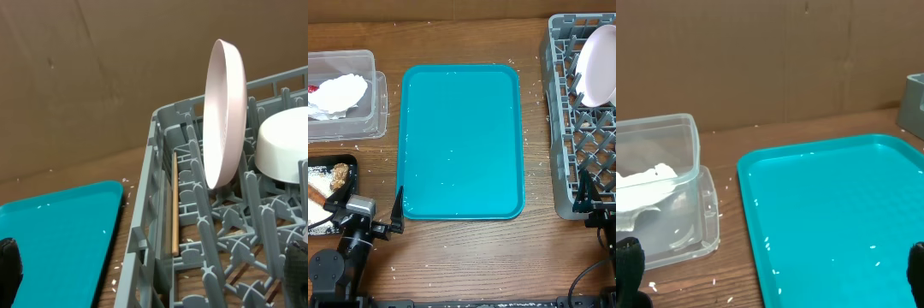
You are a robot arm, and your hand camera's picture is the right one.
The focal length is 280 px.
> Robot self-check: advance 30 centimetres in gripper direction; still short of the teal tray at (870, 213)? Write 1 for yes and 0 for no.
0
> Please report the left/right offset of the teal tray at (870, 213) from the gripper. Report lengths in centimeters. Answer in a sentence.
To line the gripper up with the teal tray at (870, 213), it needs to move 12.2 centimetres right.
